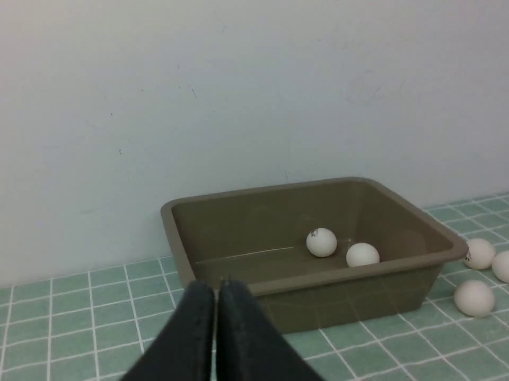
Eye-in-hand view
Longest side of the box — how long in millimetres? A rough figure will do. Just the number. 307
